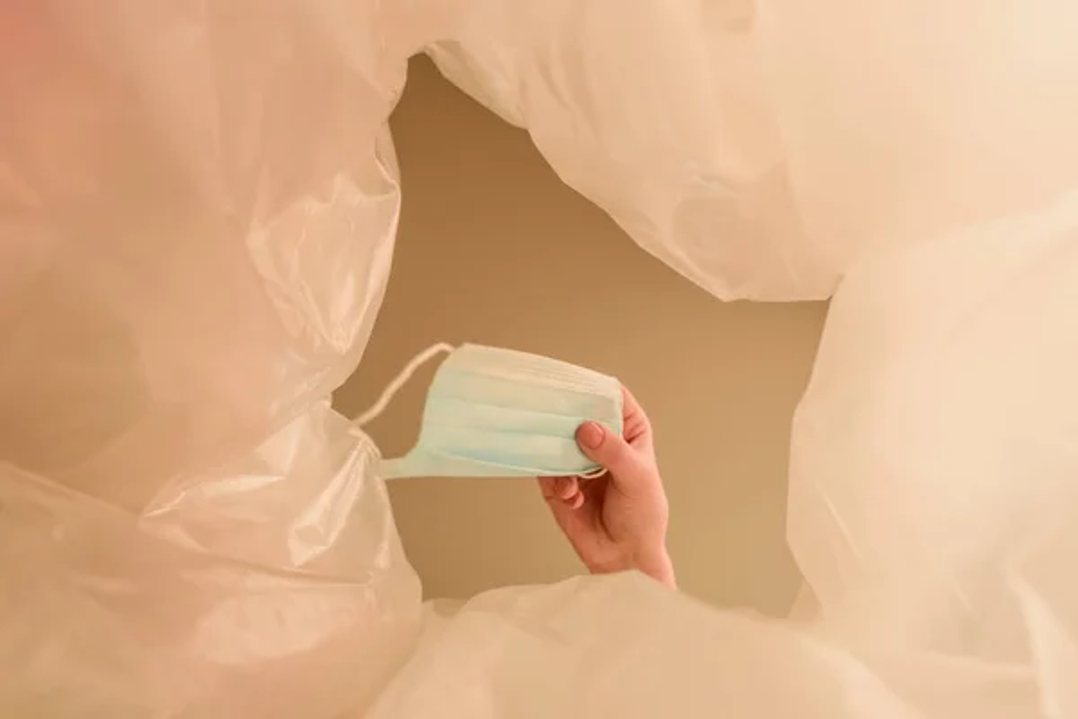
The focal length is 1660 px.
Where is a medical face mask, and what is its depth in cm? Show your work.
Pixel: (502, 416)
Edges: (356, 425), (620, 407)
Size in the image = sqrt((620 - 356)^2 + (425 - 407)^2) = 265 px
Real size: about 16.5 cm
Depth = focal length * real size / size in the image = 1660 * 16.5 / 265 = 103.4 cm
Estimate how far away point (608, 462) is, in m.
1.099
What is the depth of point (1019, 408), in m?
0.911
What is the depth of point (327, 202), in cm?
95.8
